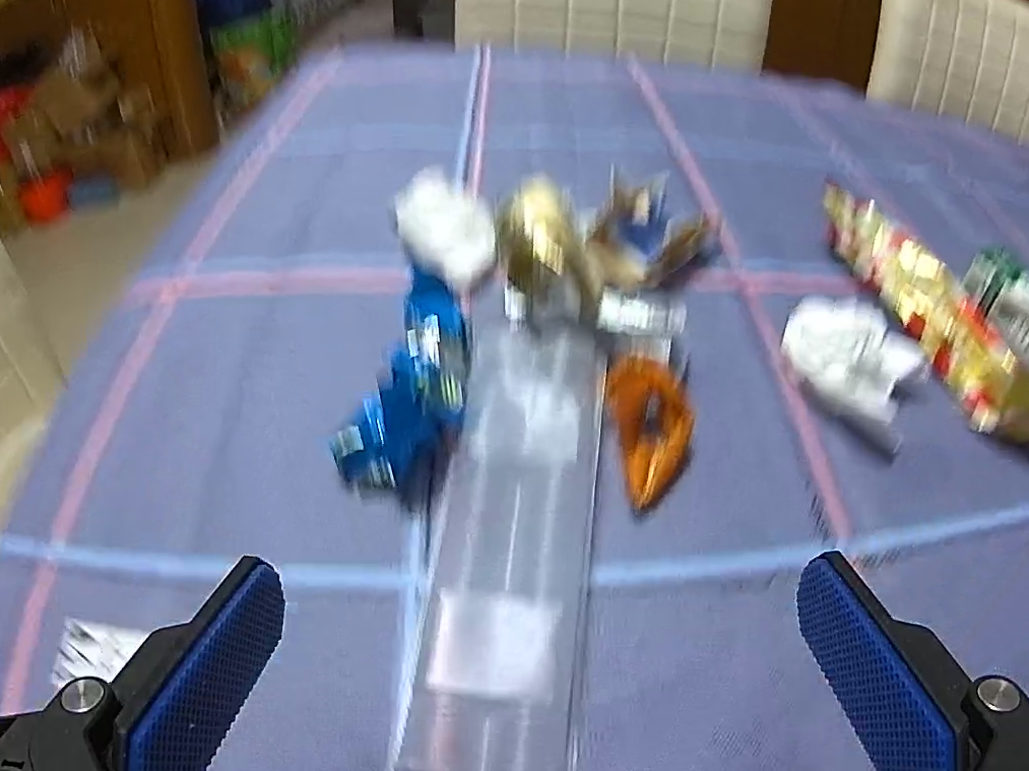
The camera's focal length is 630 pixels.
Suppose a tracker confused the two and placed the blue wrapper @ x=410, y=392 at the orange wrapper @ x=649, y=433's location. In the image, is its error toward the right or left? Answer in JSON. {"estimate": "right"}
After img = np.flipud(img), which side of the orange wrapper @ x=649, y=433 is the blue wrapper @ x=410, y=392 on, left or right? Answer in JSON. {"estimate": "left"}
